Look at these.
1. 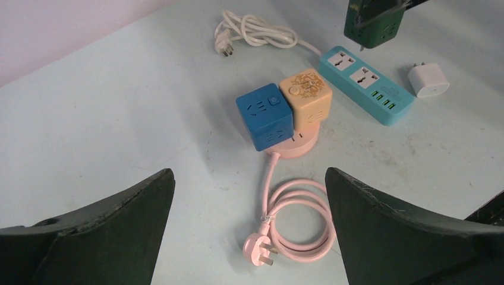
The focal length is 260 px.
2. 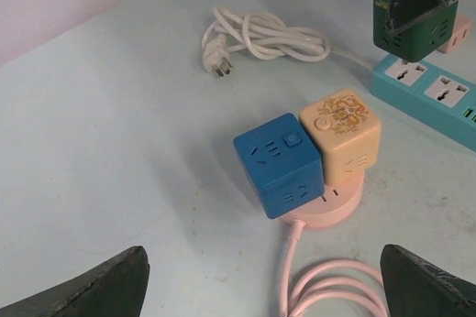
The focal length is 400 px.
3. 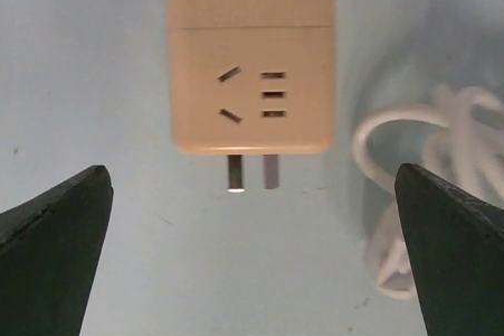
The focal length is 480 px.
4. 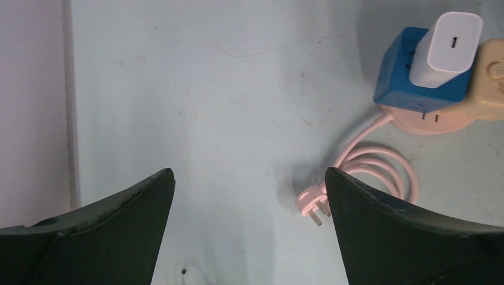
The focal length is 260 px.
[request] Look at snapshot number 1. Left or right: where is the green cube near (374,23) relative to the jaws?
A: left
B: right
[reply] B
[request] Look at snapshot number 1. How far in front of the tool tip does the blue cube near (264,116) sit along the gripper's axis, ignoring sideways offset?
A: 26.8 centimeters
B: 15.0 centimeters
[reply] B
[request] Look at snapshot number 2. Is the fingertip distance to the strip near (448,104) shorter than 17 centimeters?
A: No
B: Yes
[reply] A
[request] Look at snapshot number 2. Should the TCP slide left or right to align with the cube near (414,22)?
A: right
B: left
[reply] A
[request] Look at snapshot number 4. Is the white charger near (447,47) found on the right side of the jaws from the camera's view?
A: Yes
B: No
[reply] A
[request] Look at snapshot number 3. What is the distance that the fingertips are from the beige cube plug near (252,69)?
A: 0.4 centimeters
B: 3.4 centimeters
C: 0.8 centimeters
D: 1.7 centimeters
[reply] B
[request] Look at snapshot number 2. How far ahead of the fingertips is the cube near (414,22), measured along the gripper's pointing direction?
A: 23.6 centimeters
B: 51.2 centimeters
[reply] A
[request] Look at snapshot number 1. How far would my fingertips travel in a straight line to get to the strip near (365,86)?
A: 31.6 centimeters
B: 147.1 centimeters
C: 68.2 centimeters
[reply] A
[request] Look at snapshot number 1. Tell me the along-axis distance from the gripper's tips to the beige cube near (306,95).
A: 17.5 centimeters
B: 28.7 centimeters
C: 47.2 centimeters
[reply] A
